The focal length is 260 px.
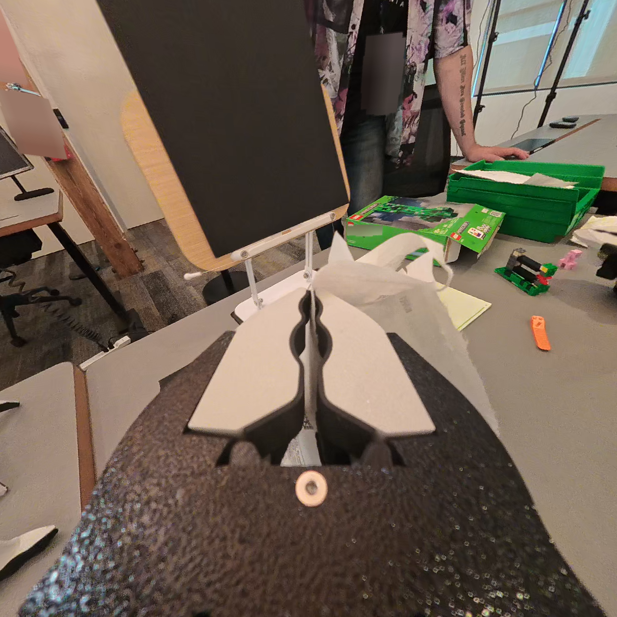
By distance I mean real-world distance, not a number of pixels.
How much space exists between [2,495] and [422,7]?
1380 millimetres

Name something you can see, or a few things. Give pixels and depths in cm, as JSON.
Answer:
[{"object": "white stand", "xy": [278, 240], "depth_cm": 42.5}, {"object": "partly built lego model", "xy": [525, 272], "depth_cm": 51.2}, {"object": "grey worktop", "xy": [534, 417], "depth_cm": 32.4}, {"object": "pale yellow instruction booklet", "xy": [464, 308], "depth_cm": 48.7}, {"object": "orange brick separator", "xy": [540, 333], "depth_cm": 41.7}, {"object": "white paper bag", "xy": [384, 283], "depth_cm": 13.3}]

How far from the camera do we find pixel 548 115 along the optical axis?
3064mm

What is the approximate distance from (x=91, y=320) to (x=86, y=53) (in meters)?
2.59

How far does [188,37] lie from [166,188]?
18.5 cm

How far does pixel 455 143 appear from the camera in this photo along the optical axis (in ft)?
12.95

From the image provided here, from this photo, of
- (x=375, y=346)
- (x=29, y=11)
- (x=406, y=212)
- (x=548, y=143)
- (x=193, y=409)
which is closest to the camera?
(x=193, y=409)

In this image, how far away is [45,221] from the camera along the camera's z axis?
1123mm

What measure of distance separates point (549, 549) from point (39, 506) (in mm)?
449

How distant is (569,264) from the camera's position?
1.756ft

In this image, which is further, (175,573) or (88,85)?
(88,85)

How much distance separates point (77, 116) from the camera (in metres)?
2.54

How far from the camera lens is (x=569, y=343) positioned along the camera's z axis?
1.324ft

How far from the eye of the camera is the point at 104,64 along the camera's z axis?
249.9cm

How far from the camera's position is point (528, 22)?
290.8 cm

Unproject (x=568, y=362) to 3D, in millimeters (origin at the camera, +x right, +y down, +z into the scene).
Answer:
(381, 79, 379)

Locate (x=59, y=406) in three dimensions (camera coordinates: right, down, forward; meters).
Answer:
(-0.371, 0.147, 0.385)

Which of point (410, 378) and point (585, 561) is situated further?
point (585, 561)
